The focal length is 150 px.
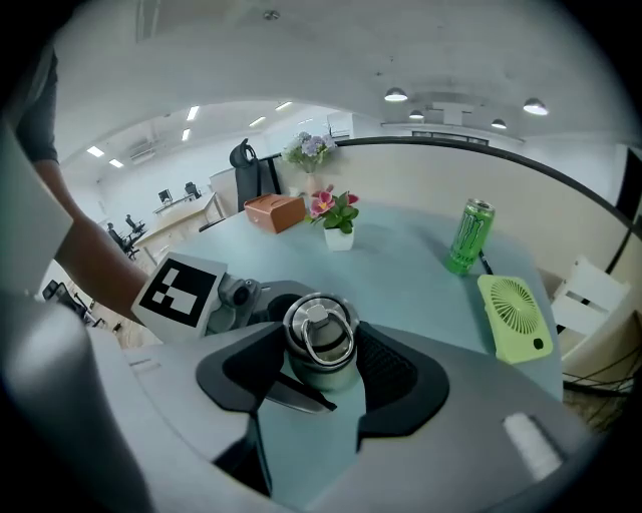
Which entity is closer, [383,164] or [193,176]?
[383,164]

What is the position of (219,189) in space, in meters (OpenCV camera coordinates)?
(-1.471, -0.857, 1.844)

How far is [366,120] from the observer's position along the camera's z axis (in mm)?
4602

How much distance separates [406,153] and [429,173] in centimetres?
10.7

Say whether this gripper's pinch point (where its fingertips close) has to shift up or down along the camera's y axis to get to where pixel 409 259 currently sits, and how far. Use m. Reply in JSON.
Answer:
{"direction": "up", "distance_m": 0.031}

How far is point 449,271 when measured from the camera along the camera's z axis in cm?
26.2

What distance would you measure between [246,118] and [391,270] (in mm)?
7294

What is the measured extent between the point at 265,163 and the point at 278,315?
1036mm

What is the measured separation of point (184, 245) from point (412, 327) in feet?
2.775

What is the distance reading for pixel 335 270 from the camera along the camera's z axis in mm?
323

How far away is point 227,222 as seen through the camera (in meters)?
0.670

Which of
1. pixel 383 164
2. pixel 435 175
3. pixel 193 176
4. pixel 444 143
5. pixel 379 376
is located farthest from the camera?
pixel 193 176

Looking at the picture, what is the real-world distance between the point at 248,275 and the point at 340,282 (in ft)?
0.735

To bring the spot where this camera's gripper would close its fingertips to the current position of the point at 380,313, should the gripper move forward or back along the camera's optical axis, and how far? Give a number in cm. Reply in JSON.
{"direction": "forward", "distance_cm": 11.8}

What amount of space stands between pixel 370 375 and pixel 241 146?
3.581 feet

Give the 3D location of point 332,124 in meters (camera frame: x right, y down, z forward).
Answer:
(0.405, -4.616, 4.638)

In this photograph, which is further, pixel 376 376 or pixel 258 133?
pixel 258 133

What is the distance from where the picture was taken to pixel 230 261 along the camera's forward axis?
406 mm

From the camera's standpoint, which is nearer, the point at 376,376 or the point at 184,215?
the point at 376,376

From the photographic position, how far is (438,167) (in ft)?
1.291

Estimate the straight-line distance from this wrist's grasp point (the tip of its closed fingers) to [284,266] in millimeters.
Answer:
264

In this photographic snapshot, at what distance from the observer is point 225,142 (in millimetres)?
5324

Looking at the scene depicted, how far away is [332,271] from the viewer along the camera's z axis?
0.321 m

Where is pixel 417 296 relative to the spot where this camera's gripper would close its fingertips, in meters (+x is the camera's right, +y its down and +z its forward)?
(0.178, 0.030, 0.129)

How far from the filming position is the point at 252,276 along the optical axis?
34.1cm

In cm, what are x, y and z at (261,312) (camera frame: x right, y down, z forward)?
(-6.2, 6.5, 14.3)

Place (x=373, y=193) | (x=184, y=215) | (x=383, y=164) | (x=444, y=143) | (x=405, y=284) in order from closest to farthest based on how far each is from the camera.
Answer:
(x=405, y=284)
(x=444, y=143)
(x=383, y=164)
(x=373, y=193)
(x=184, y=215)
